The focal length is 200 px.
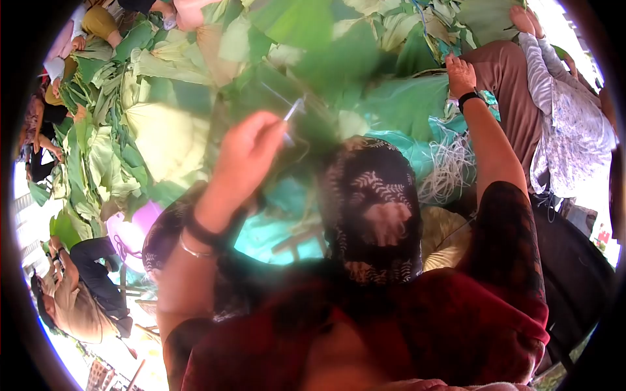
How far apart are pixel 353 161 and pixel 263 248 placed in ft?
2.215

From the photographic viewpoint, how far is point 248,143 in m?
0.218

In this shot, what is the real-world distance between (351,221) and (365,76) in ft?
1.770

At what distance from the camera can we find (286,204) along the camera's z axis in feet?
2.332

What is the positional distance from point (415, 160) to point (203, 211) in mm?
704

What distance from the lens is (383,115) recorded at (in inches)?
25.92

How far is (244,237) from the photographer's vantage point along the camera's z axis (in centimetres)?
77.3

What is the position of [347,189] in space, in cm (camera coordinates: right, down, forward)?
(2.9, -0.6, 21.6)

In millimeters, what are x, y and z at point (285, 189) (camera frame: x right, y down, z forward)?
(-118, -17, 681)

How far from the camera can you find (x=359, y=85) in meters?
0.580

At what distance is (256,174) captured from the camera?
21.5 cm

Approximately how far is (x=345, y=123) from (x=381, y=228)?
0.507m

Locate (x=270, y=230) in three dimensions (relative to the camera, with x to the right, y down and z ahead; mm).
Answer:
(-194, 142, 757)

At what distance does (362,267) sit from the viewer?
264mm

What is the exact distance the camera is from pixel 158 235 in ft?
0.848

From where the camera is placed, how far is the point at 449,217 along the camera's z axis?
0.591m
